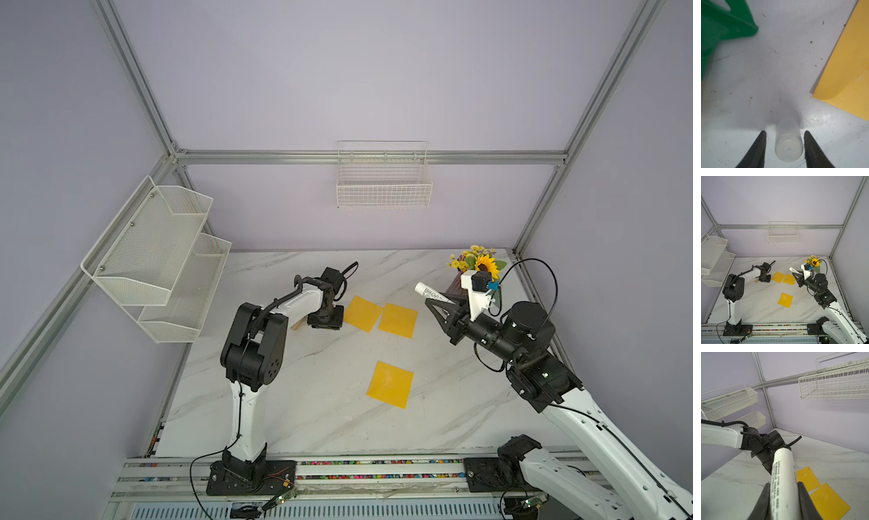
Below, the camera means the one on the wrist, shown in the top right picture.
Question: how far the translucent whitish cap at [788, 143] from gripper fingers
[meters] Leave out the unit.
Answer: 0.016

